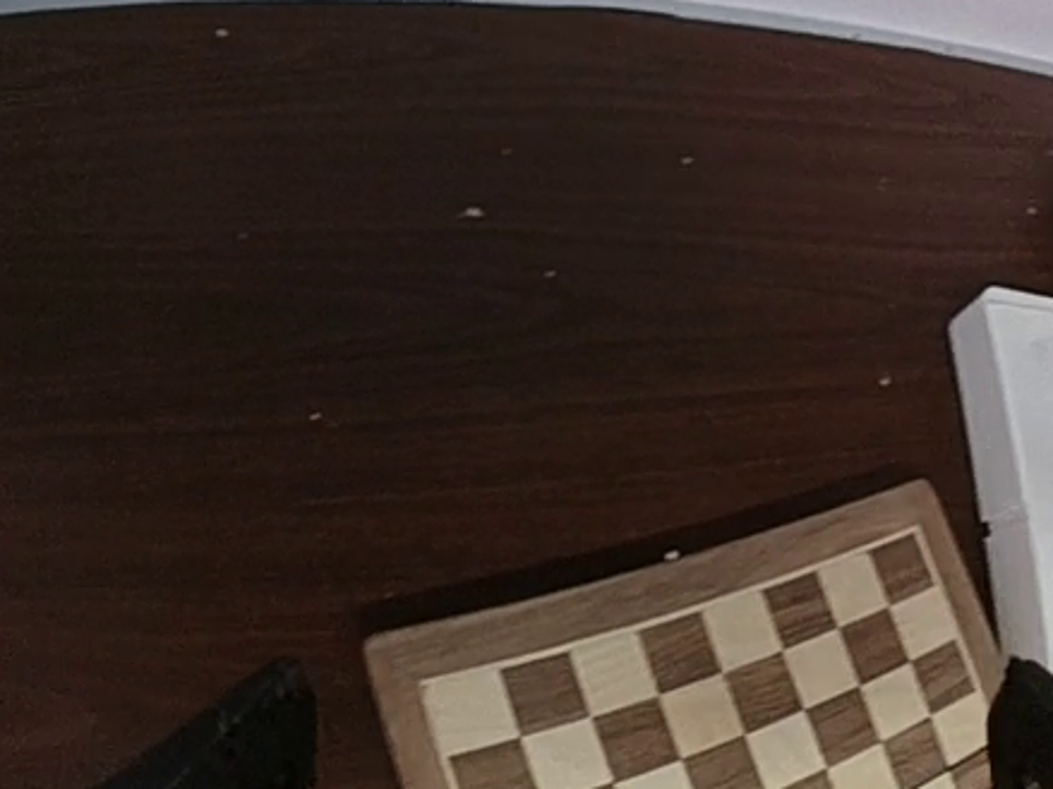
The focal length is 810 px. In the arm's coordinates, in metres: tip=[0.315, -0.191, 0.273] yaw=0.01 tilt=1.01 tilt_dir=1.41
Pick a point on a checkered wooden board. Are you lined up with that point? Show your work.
Checkered wooden board: pixel (799, 706)
Spot straight below the gripper: (497, 732)
Offset right in the image ≈ 0.133 m
Offset up in the image ≈ 0.014 m
Image right, in the arm's axes = (cos(yaw), sin(yaw)) = (cos(0.01), sin(0.01)) = (1.000, 0.010)
Image up, in the arm's axes = (-sin(yaw), cos(yaw)) = (-0.010, 1.000)
Move = offset right × image right + offset up × image up = 0.133 × (1.000, 0.010) + 0.014 × (-0.010, 1.000) = (0.133, 0.015) m
New position = tip + move = (0.315, -0.191) + (0.133, 0.015) = (0.448, -0.176) m
Length of the move = √(0.133² + 0.015²) = 0.134 m
Lined up (within 0.02 m)? 0.134 ≥ 0.02, so no
